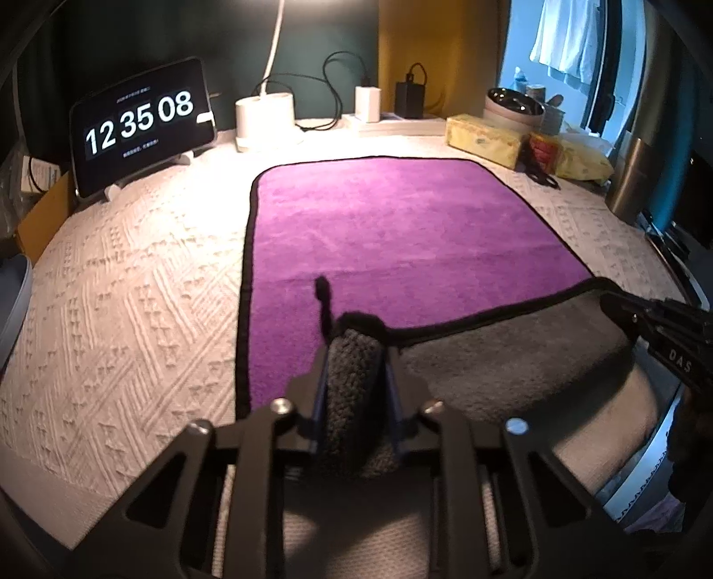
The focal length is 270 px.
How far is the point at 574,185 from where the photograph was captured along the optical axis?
1.117 feet

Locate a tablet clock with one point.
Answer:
[142, 124]

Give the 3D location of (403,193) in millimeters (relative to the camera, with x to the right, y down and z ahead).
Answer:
(49, -92, 254)

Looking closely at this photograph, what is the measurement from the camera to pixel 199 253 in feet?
0.63

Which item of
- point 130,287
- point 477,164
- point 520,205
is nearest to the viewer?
point 130,287

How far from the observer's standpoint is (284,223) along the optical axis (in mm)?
214

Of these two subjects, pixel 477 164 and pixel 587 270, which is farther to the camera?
pixel 477 164

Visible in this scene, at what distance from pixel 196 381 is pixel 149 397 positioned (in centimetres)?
3.4

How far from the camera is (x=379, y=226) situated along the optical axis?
8.47 inches

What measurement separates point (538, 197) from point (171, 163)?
545mm

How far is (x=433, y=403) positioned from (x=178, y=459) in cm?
7.8

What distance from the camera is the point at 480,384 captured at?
0.373ft

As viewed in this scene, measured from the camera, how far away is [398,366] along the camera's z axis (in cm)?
9.9

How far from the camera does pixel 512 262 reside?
19.3 centimetres

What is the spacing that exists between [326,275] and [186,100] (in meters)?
0.40

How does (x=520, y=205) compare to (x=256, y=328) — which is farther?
(x=520, y=205)

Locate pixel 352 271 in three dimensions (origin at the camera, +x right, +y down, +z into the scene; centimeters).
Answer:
(-0.1, -1.0, 18.0)

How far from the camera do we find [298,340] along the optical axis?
0.472ft

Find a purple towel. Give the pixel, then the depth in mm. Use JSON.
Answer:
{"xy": [392, 231], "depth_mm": 211}

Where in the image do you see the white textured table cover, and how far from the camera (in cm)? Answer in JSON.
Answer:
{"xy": [133, 303], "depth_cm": 15.5}
